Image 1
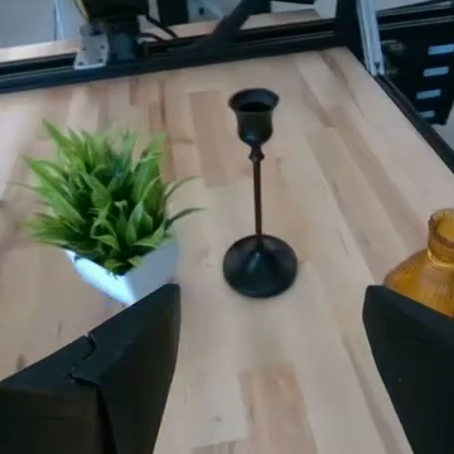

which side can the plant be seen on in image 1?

Left

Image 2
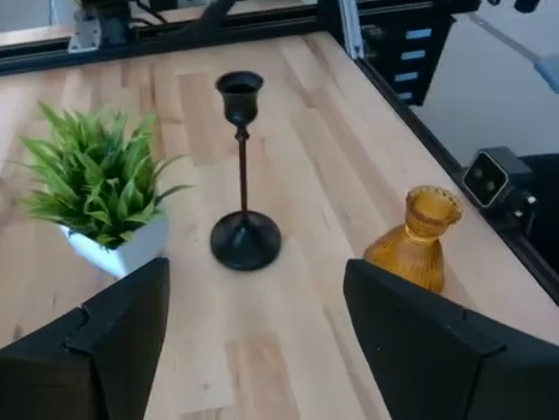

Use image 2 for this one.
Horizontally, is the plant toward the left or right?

Left

